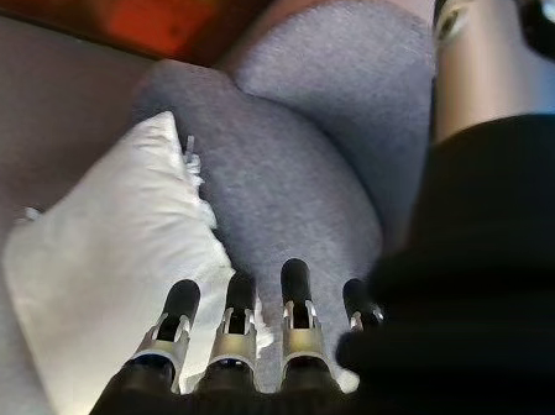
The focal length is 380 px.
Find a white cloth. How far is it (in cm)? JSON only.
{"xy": [93, 267], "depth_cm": 55.4}
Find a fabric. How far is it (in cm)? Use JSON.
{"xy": [346, 63], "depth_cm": 95.5}
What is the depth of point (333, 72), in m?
0.958
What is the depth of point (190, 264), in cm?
54.6
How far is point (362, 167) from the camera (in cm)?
110.9
